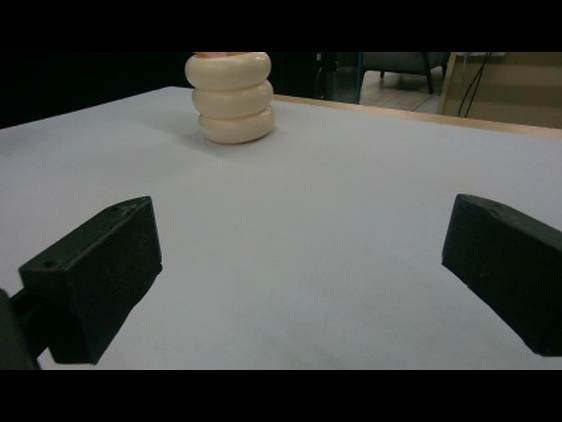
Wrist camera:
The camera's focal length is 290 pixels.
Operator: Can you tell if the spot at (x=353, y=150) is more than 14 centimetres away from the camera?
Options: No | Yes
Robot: Yes
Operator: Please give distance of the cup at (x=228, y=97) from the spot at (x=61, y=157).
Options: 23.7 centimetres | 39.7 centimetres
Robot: 23.7 centimetres
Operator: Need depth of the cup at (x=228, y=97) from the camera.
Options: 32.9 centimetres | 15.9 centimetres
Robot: 32.9 centimetres
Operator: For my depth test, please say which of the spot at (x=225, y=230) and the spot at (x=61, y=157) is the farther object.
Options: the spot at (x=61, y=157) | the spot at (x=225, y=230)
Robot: the spot at (x=61, y=157)
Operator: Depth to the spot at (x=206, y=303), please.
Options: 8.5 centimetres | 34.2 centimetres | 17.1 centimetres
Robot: 17.1 centimetres
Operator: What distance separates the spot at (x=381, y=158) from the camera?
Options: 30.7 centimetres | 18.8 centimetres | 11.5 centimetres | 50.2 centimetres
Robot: 30.7 centimetres
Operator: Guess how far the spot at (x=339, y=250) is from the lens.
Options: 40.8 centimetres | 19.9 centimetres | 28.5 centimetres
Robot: 19.9 centimetres
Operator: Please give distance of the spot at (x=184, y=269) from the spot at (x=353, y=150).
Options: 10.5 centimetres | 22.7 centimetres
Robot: 22.7 centimetres
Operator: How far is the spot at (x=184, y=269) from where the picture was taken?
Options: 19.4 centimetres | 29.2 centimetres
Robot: 19.4 centimetres
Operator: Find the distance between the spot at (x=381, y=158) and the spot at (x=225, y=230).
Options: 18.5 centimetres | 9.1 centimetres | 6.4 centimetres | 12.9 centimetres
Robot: 18.5 centimetres
